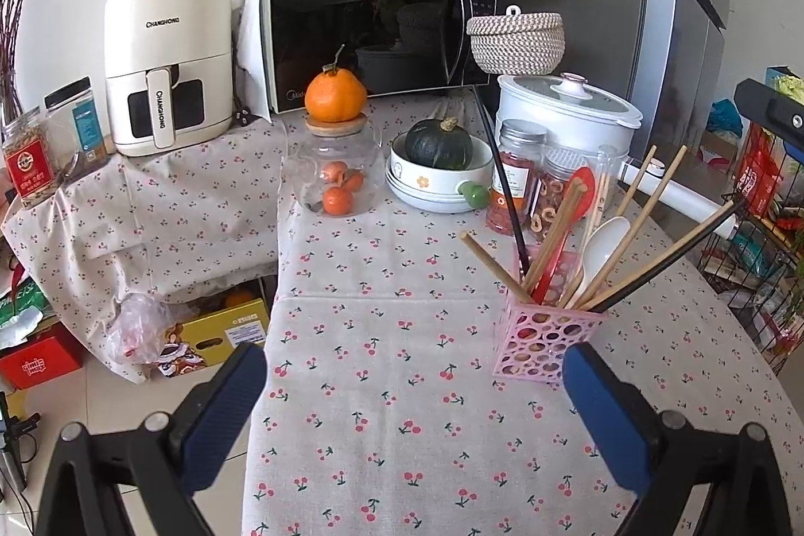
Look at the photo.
Locate the air fryer and estimate the distance from the camera (metres).
=> (167, 69), 0.348 metres
Where in the image do you see a cherry-print tablecloth, and how far from the camera (in metres)?
=> (406, 458), 0.235 metres
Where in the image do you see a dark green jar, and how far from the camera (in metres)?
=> The camera can't see the dark green jar from here.
Give the pixel coordinates of a woven basket.
=> (515, 39)
Point to a white cooker, then give the depth in metres.
=> (566, 108), 0.392 metres
